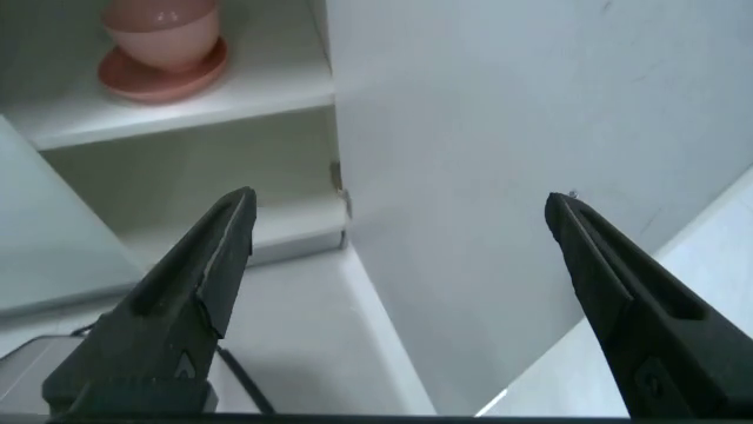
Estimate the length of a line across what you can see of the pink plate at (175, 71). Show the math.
Physical size ≈ 15.8 cm
Edges: (99, 78), (223, 67)
Apparent size = √((223 − 99)² + (78 − 67)²) = 124 px
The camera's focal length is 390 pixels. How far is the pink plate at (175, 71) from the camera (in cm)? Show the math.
Distance = focal length × physical size / apparent size = 390 × 15.8 / 124 = 49.7 cm
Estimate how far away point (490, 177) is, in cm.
25.6
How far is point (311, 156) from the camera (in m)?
0.789
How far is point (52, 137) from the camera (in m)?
0.463
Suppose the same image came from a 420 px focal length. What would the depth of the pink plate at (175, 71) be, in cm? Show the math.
Distance = focal length × physical size / apparent size = 420 × 15.8 / 124 = 53.5 cm
